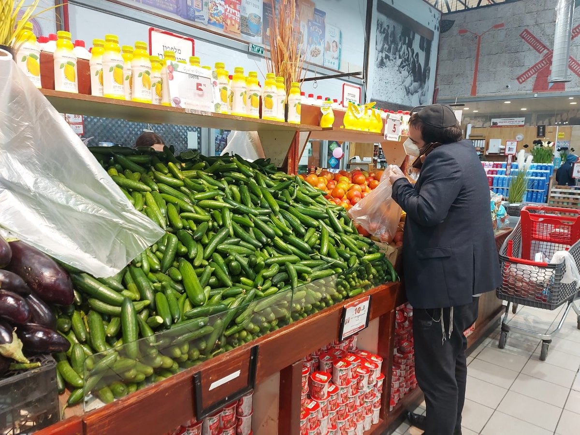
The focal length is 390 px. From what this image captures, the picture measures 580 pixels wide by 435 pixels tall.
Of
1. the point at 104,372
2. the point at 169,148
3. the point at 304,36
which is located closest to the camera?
the point at 104,372

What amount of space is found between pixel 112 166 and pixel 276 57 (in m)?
1.20

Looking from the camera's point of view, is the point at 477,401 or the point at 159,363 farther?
the point at 477,401

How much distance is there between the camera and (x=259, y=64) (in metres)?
5.85

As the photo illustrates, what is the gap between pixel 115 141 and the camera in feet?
13.4

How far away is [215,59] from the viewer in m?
5.14

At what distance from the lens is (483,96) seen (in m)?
10.0

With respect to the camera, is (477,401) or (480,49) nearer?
(477,401)

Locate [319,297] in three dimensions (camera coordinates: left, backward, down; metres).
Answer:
(-0.13, -1.70, 0.35)

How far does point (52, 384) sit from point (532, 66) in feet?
37.6

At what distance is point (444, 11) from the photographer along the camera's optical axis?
11125mm

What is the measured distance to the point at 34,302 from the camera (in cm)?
104

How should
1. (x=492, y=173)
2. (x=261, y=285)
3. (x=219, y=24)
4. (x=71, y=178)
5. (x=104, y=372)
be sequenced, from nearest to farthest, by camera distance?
(x=104, y=372)
(x=71, y=178)
(x=261, y=285)
(x=219, y=24)
(x=492, y=173)

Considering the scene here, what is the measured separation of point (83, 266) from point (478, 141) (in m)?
11.4

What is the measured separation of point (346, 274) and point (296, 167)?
1.16 meters

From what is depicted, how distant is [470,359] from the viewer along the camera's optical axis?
329 centimetres

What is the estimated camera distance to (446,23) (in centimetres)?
1062

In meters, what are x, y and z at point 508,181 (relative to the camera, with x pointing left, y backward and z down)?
(-4.36, -7.75, -0.73)

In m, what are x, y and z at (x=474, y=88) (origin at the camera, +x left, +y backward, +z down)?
(-4.89, -10.30, -3.41)

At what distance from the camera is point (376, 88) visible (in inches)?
336

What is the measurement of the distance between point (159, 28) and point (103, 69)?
3.47m

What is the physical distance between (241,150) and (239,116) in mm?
1567

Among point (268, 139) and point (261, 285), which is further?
point (268, 139)
